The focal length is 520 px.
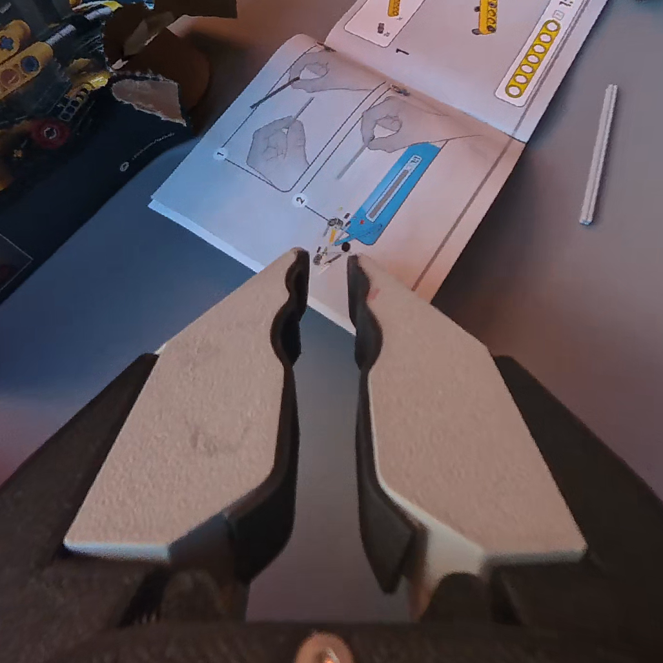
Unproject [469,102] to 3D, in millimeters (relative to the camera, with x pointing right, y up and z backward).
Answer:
(61, 101, -222)

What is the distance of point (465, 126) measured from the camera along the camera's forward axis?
0.666 feet

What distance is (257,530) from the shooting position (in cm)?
7.2

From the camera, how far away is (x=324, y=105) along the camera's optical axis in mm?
185

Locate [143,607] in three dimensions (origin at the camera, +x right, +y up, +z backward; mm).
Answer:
(-22, -31, -62)

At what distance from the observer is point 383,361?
0.094m

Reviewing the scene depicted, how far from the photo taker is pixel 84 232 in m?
0.205

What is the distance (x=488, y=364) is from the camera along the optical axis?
0.093 meters

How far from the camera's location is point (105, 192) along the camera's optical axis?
0.204m

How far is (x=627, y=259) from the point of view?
0.205 meters

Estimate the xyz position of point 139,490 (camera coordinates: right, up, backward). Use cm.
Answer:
(-2.6, -2.1, -7.2)

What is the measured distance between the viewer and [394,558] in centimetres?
7.6
